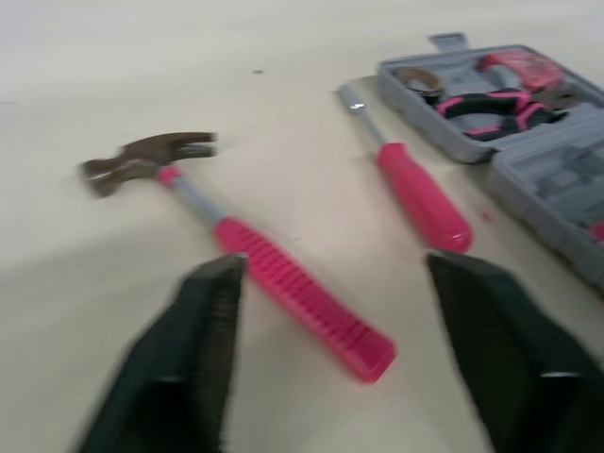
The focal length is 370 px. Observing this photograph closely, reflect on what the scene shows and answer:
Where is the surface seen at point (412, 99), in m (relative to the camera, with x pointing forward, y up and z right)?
(0.258, 0.092, 0.076)

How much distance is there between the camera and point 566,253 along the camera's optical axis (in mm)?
191

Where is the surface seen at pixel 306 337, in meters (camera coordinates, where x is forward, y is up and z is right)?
(0.148, -0.043, 0.001)

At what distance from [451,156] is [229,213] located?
0.498 feet

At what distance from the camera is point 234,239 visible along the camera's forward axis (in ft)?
0.543

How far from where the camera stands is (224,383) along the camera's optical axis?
0.248ft

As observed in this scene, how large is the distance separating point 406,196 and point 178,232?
0.120 m

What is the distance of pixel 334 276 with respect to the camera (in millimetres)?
168

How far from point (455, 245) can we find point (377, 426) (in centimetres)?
9.3

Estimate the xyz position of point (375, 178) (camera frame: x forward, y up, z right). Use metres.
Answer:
(0.218, 0.030, 0.042)

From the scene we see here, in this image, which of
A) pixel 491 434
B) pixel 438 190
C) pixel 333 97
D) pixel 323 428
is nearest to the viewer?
pixel 491 434

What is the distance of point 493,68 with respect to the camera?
12.77 inches

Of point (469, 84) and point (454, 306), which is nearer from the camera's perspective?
point (454, 306)

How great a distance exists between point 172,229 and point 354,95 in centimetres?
16.7

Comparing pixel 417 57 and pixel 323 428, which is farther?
pixel 417 57

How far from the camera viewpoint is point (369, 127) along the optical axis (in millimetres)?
250

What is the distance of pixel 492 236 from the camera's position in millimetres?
199

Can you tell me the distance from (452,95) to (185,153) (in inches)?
7.97

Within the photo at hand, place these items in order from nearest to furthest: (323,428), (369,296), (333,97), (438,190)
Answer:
1. (323,428)
2. (369,296)
3. (438,190)
4. (333,97)

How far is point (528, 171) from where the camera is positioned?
0.230m

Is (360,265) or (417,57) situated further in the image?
(417,57)

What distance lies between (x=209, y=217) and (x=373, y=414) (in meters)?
0.110

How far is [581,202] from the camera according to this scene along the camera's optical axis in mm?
224
